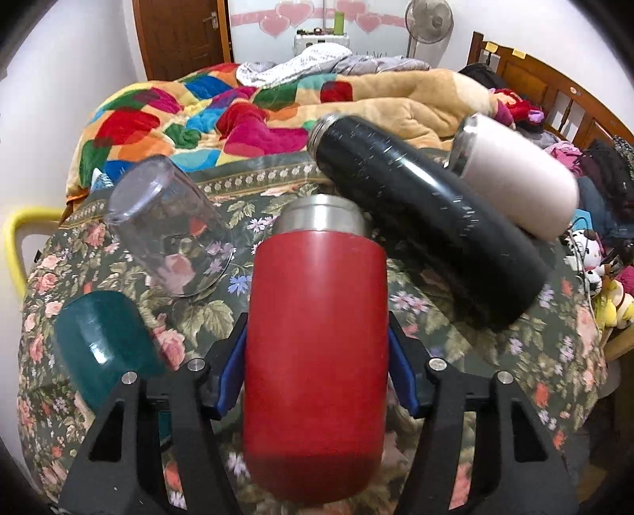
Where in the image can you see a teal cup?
[103, 349]

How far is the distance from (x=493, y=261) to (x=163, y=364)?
194 millimetres

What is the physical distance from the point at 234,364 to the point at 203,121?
0.623 m

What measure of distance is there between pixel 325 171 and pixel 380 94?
464mm

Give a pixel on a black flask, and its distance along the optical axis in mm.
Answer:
[428,233], 136 mm

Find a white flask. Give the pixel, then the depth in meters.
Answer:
(518,178), 0.143 meters

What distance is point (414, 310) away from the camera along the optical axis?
0.149 m

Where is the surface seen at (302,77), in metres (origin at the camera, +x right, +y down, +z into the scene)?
(-0.042, -0.498, 0.547)

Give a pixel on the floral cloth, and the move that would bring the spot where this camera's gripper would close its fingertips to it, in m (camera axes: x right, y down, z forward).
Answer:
[516,356], offset (0.148, 0.041, -0.006)

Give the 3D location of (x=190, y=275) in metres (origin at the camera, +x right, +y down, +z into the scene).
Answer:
(-0.089, 0.014, 0.153)

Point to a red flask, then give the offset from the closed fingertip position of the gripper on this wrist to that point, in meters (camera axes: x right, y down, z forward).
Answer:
(315, 368), offset (-0.001, 0.002, -0.057)

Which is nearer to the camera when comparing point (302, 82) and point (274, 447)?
point (274, 447)

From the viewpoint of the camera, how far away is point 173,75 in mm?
1602

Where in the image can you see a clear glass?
[170,233]

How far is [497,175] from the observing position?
5.95 inches

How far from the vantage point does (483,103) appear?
0.424m

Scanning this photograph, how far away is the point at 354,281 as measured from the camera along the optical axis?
88 millimetres

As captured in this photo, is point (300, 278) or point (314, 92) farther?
point (314, 92)

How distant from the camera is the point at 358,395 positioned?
7.4cm

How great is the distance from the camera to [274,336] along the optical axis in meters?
0.081

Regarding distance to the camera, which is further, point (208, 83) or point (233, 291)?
point (208, 83)

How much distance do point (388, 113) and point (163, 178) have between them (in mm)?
484

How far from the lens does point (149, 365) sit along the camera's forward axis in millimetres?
96
